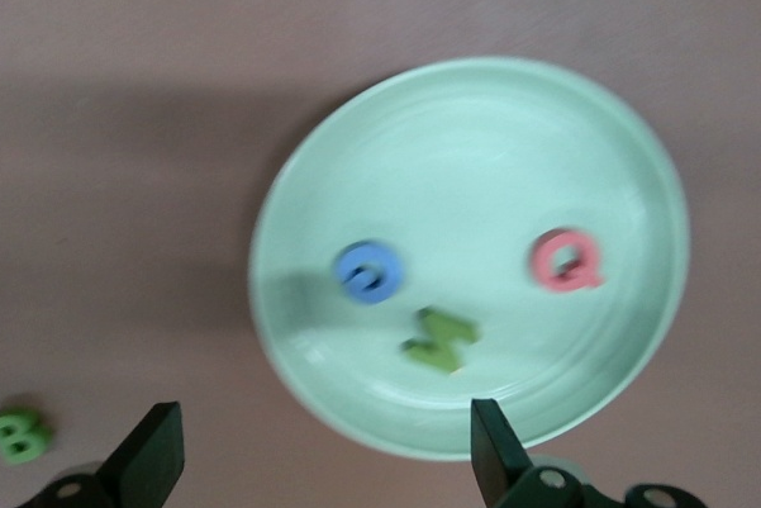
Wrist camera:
<question>how much sideways and how much vertical for the gripper to target the green plate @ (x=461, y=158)
[A] 0.060 metres to the right; 0.085 metres up
[B] 0.060 metres to the right; 0.085 metres down
[C] 0.060 metres to the left; 0.085 metres up
[D] 0.060 metres to the left; 0.085 metres down</question>
<answer>A</answer>
<question>What distance along the pointing axis separates the jaws from the green plate?
[A] 0.163 metres
[B] 0.076 metres</question>
<answer>B</answer>
